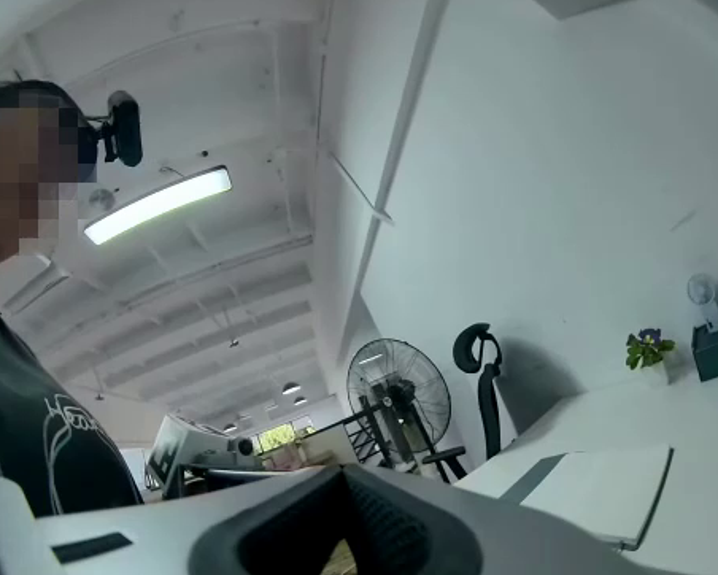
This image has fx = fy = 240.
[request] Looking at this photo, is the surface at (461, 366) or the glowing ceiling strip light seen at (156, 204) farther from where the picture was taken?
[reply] The glowing ceiling strip light seen at (156, 204), by depth.
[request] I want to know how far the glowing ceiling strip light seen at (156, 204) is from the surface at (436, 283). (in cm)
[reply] My estimate is 202.5 cm.
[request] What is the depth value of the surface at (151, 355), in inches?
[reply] 139.0 in.
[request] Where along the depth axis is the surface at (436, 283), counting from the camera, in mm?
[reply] Depth: 1288 mm.
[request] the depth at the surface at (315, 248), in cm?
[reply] 336.5 cm or so.
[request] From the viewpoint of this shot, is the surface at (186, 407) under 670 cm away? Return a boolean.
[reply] true
